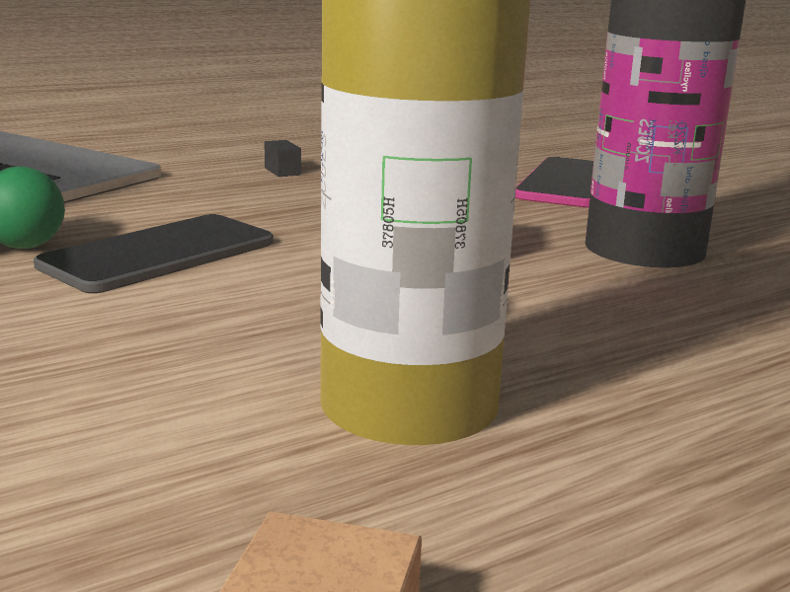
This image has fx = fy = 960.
- farther target (the ball at (29, 207), the phone at (558, 183)): phone
- the block at (282, 158) depth (from camera) (centimeters): 87.9
- 3D dist point (313, 4) to the phone at (558, 183) (centimeters): 208.9
